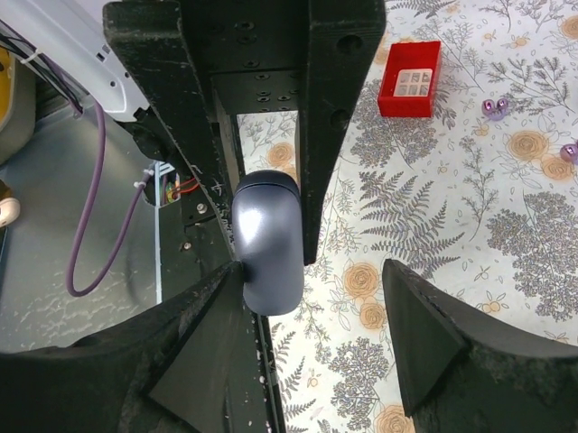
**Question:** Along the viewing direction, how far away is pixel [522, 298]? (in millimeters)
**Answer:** The camera is 353 mm from pixel [522, 298].

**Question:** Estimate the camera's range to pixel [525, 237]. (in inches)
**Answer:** 14.8 in, roughly.

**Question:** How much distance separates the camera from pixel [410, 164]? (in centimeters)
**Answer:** It's 46.0 cm away.

